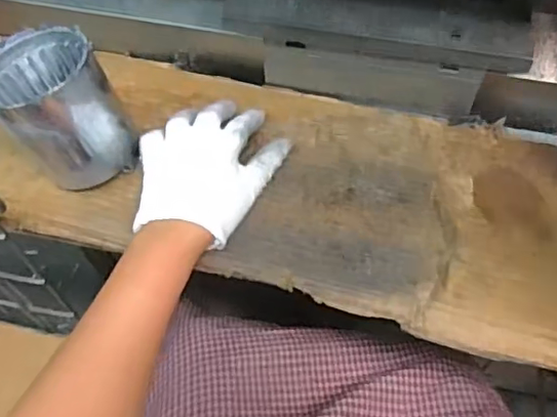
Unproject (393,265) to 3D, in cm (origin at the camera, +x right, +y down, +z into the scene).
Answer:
(9.6, 4.4, 49.1)

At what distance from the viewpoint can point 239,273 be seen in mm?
497

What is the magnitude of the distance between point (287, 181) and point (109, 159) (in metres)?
0.158

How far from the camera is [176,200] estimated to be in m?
0.497

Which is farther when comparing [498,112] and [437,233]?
[498,112]

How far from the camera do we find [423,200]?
0.521 meters

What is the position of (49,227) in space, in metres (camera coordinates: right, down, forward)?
(-0.192, 0.012, 0.517)

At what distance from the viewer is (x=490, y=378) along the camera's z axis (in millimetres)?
1015

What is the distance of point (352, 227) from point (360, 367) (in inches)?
9.25

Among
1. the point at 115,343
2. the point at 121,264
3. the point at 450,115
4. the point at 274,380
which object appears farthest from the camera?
the point at 274,380

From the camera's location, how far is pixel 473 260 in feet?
1.591

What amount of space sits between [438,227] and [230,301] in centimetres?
51.7

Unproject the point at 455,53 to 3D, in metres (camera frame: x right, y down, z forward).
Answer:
(0.160, -0.140, 0.496)

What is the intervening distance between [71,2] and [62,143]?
19.7 centimetres

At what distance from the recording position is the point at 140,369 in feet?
1.388

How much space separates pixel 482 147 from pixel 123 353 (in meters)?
0.357

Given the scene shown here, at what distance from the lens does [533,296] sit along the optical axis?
470 mm

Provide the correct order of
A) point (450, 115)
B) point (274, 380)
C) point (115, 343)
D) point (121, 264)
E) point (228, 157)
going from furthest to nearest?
point (274, 380) → point (450, 115) → point (228, 157) → point (121, 264) → point (115, 343)

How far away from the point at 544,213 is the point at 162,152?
1.120 feet

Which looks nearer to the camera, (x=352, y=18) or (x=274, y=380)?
(x=352, y=18)

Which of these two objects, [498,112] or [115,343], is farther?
[498,112]

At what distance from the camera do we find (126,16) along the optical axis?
576 mm

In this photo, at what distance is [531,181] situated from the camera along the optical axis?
52.3 cm
